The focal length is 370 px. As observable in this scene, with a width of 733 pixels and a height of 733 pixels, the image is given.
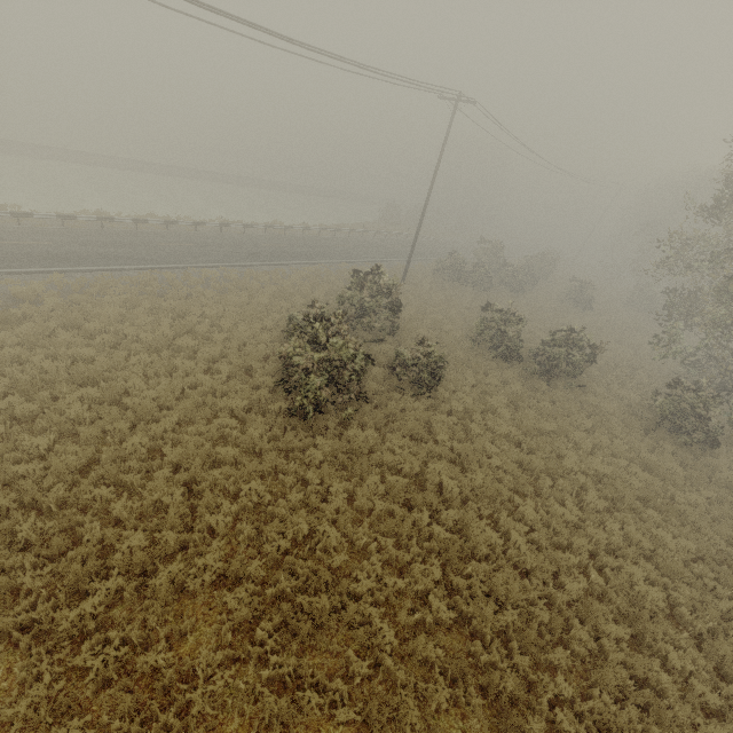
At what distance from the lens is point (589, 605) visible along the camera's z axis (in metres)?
8.11

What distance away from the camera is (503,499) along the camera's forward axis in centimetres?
1101

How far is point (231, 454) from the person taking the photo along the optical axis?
9.73 meters

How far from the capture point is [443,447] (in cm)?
1207

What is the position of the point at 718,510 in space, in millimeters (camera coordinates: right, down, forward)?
(11884, 4850, 12367)

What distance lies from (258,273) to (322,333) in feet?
42.8

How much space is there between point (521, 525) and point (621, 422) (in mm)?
10341

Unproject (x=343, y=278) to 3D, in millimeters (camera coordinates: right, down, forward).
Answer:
(-1659, -6189, 25891)

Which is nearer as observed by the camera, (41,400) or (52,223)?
(41,400)

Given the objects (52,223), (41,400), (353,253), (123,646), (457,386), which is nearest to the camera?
(123,646)

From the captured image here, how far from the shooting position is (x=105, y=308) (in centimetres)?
1441

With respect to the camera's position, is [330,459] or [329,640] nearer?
[329,640]

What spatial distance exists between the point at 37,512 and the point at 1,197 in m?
31.9

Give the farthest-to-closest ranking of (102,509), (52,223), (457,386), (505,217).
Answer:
(505,217) → (52,223) → (457,386) → (102,509)

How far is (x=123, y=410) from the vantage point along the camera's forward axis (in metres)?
10.3

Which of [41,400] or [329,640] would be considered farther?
[41,400]

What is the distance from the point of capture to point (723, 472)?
48.6 feet

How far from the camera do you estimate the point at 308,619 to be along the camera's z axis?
7043mm

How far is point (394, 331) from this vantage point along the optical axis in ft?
60.5

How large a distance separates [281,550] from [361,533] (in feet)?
6.16

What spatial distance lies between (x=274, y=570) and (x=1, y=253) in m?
20.2
